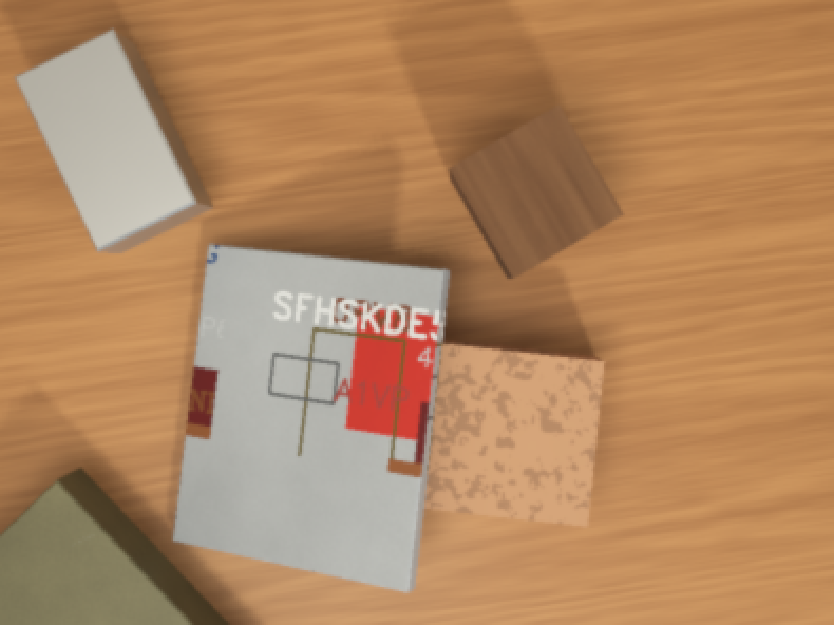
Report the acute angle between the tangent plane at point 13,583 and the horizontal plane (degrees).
0 deg.
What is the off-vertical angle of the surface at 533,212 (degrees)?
90 deg.
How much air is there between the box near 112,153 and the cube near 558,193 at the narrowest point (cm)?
7 centimeters.
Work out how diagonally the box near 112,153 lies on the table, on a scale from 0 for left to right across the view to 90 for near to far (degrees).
64 deg.
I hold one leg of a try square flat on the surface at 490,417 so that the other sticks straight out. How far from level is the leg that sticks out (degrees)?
90 deg.
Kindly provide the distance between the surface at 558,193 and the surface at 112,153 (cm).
13 centimeters.
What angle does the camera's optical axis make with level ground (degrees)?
87 deg.
